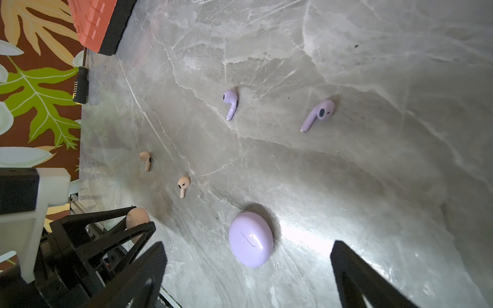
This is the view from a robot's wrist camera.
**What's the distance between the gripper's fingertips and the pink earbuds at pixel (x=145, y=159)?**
Approx. 27.1 cm.

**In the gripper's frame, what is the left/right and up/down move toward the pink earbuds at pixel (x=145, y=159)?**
Left 17.5 cm, down 5.5 cm.

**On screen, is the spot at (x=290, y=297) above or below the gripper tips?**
Below.

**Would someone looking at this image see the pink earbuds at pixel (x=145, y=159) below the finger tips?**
No.

